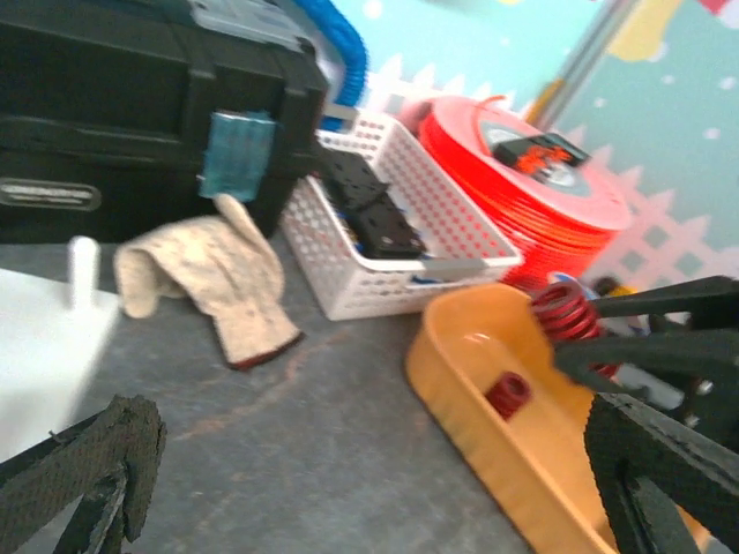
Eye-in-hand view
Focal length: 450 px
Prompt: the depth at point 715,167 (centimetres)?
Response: ~60.3 centimetres

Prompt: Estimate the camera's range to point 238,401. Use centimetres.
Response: ~31.8 centimetres

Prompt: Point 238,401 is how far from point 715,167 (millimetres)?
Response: ~670 millimetres

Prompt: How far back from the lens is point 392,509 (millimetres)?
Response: ~304 millimetres

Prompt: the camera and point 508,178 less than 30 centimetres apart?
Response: no

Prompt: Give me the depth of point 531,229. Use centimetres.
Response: ~52.8 centimetres

